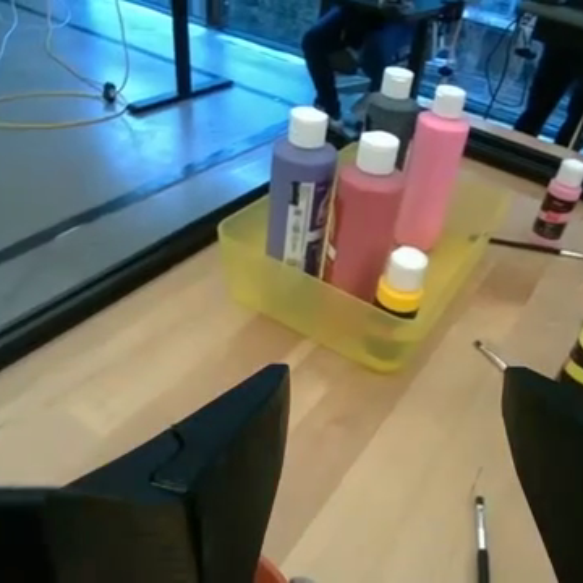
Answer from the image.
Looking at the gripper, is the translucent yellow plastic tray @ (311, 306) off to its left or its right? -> left
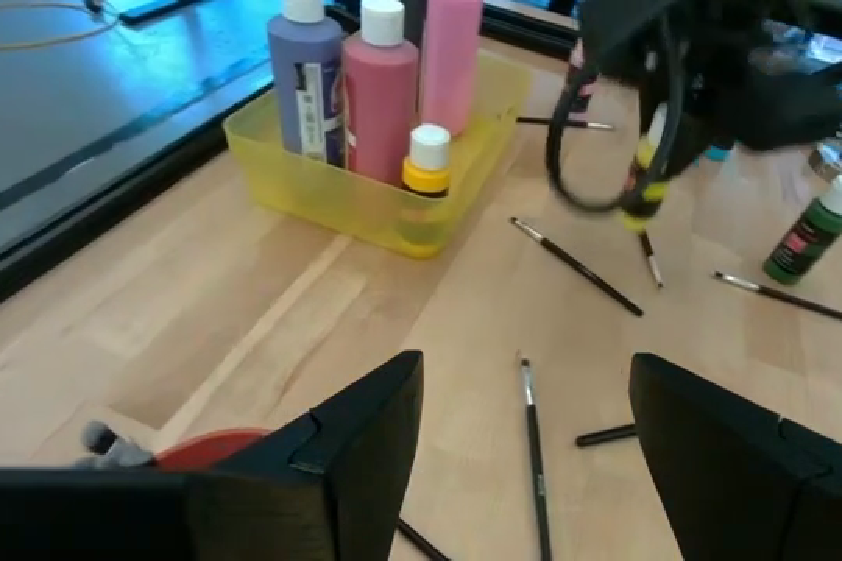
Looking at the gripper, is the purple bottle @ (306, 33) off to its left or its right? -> left
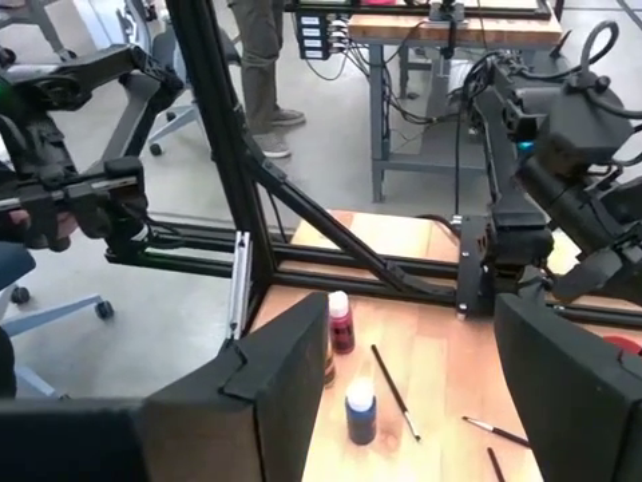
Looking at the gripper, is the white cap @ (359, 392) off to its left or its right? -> left
